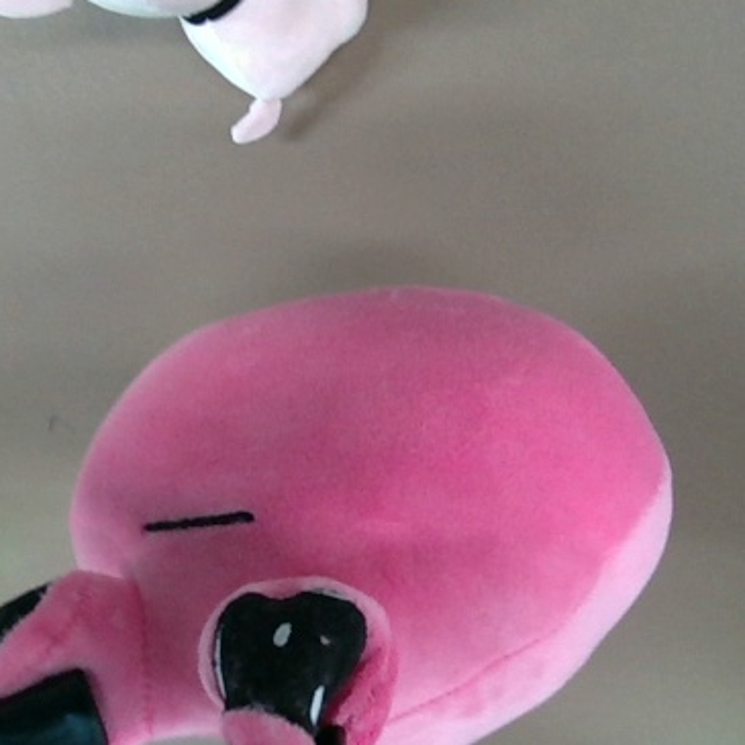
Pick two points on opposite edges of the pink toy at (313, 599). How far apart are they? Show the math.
Actual size ≈ 12.5 cm
Opposite edges: (100, 429), (483, 735)
Apparent size = √((483 - 100)² + (735 - 429)²) = 490 px
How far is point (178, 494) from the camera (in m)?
0.19
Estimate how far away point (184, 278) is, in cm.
55.1
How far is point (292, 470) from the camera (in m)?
0.18
